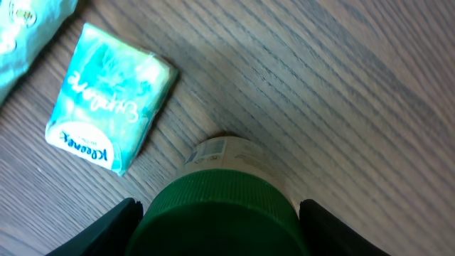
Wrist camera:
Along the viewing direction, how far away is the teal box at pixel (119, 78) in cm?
about 12.7 cm
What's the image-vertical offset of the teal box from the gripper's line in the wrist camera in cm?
4.3 cm up
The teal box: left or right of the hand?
left
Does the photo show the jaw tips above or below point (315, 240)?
above
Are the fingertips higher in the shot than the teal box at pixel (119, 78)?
no
